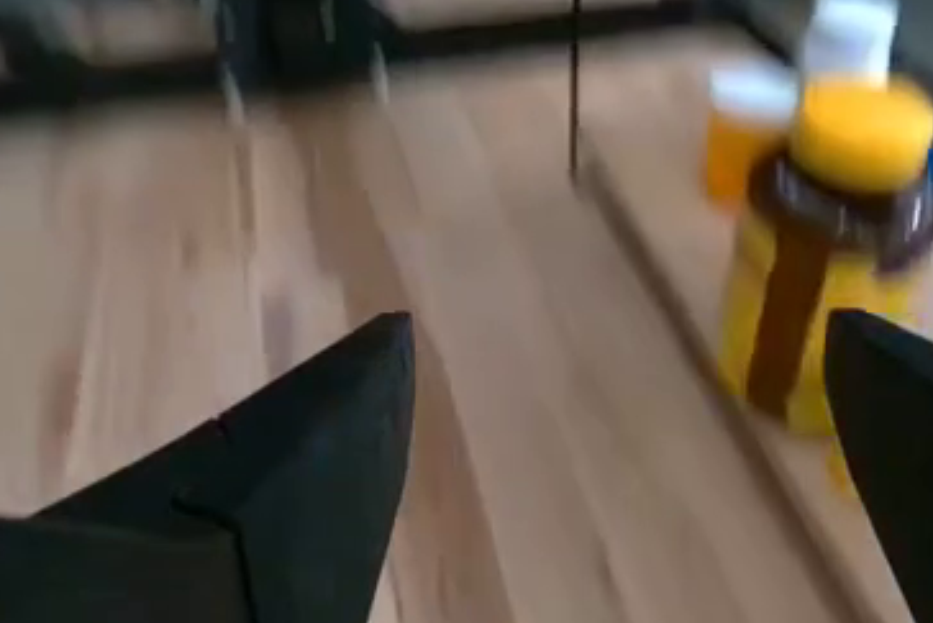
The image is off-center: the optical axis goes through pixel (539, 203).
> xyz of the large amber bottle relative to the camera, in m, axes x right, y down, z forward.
(0.097, 0.005, 0.281)
